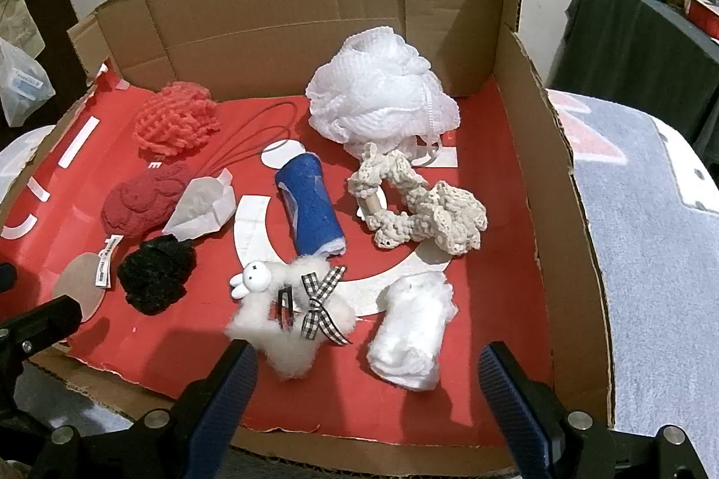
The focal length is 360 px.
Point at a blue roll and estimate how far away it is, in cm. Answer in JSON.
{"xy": [310, 206], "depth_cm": 19.4}
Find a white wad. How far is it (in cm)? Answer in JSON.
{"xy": [413, 337], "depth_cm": 14.7}
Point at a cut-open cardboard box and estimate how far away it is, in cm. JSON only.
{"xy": [577, 241], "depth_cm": 11.0}
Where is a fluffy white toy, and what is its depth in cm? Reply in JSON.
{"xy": [290, 315], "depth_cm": 16.2}
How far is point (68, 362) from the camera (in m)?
0.143
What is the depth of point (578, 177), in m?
0.218
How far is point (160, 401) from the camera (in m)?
0.133
